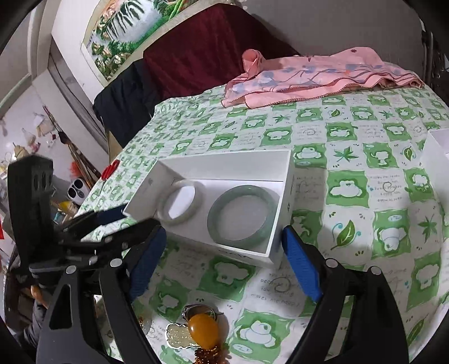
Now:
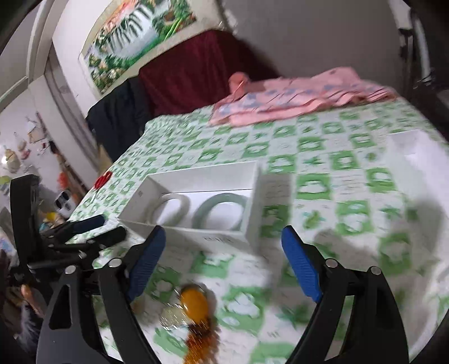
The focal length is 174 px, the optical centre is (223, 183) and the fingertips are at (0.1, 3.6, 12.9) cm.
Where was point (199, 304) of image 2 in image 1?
[208, 328]
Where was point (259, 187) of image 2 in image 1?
[287, 182]
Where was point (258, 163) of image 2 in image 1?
[286, 152]
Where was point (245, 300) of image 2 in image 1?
[261, 329]
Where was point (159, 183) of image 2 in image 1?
[170, 168]
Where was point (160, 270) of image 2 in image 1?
[166, 283]
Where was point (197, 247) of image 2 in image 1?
[211, 255]
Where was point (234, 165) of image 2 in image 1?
[252, 153]
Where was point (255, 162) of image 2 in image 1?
[279, 151]
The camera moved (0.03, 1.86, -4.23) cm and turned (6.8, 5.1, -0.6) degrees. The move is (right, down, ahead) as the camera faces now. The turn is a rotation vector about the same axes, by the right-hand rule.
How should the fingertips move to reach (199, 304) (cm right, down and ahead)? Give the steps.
In image 1: (208, 328)
Lens distortion: too large to triangulate
Estimated depth ≈ 12.4 cm
Right of the camera ≈ -2.0 cm
Down from the camera ≈ 10.7 cm
From the fingertips = (right, down, depth) - fingertips = (-2.0, 10.7, 12.4) - (0.1, 3.6, 12.9) = (-2.1, 7.1, -0.5) cm
Between the fingers? no
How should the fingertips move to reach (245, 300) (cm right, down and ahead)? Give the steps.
In image 1: (261, 329)
Lens distortion: too large to triangulate
Estimated depth ≈ 12.3 cm
Right of the camera ≈ 1.9 cm
Down from the camera ≈ 10.1 cm
From the fingertips = (right, down, depth) - fingertips = (1.9, 10.1, 12.3) - (0.1, 3.6, 12.9) = (1.8, 6.5, -0.6) cm
Between the fingers? no
